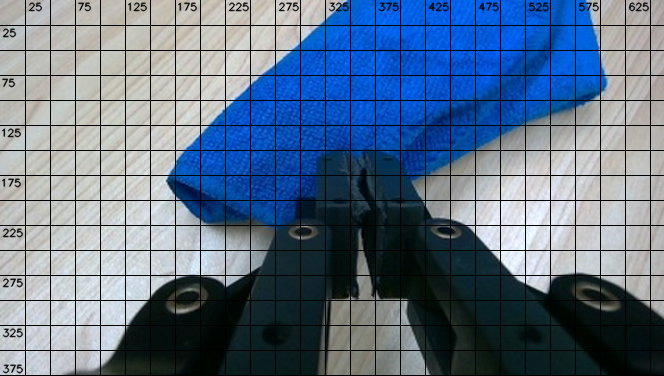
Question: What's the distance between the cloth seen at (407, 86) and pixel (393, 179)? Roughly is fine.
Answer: Estimated: 5 centimetres.

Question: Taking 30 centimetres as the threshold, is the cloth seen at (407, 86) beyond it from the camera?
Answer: No.

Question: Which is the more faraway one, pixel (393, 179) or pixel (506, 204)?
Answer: Pixel (506, 204) is deeper.

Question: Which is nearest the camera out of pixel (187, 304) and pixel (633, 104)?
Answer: Pretty sure it's pixel (187, 304).

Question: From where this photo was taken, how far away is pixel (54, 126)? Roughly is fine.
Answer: I'd say 15 centimetres.

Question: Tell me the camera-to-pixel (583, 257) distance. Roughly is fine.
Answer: Its depth is about 12 centimetres.

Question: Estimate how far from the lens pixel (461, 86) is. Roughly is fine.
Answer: Pixel (461, 86) sits about 13 centimetres away.

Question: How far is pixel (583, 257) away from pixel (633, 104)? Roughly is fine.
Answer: Roughly 8 centimetres in a straight line.

